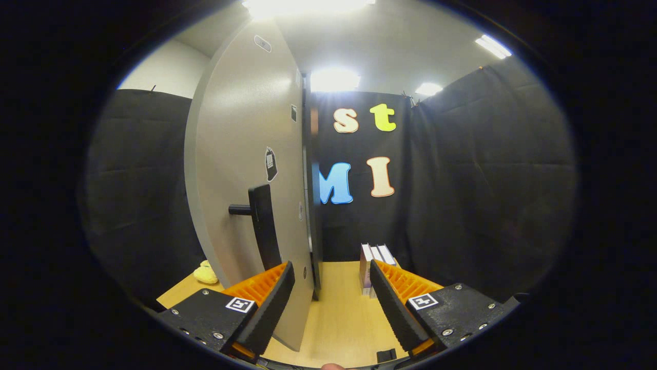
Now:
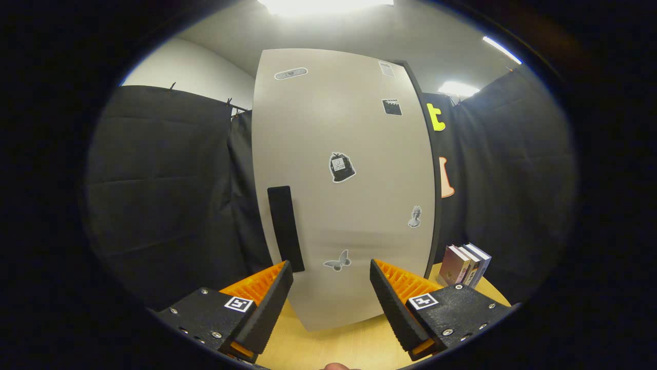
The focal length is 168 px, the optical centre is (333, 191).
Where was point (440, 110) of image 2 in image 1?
[394, 111]
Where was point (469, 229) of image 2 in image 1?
[410, 230]
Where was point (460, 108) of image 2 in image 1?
[417, 108]
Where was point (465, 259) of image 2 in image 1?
[369, 258]
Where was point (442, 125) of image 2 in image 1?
[393, 126]
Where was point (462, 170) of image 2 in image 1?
[407, 171]
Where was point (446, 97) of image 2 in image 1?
[406, 98]
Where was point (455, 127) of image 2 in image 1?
[407, 128]
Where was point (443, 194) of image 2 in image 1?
[377, 193]
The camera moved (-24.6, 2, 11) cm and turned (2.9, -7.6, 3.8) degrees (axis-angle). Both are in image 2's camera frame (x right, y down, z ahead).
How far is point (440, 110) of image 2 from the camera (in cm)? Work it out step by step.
In image 1: (394, 111)
Lens distortion: too large to triangulate
Estimated depth: about 92.6 cm
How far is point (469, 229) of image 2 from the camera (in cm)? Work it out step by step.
In image 1: (410, 230)
Lens distortion: too large to triangulate
Estimated depth: about 82.2 cm
